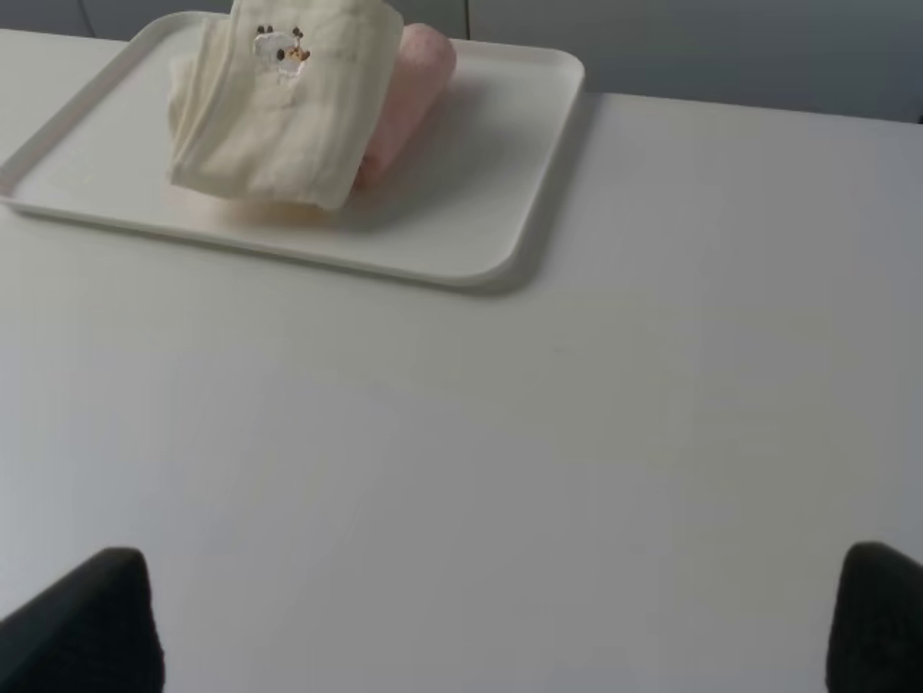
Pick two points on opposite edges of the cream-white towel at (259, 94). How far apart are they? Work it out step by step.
Real span ≈ 13.1 cm
Edge pixels: (173, 85), (381, 107)
Span in the image = sqrt((381 - 173)^2 + (107 - 85)^2) = 209 px
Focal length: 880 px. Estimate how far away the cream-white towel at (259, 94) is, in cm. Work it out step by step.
Depth = focal length * real span / span in the image = 880 * 13.1 / 209 = 55.2 cm
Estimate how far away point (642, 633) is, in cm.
37.2
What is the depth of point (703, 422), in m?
0.438
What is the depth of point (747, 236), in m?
0.519
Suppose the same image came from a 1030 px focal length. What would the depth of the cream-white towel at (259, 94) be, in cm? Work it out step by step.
Depth = focal length * real span / span in the image = 1030 * 13.1 / 209 = 64.6 cm
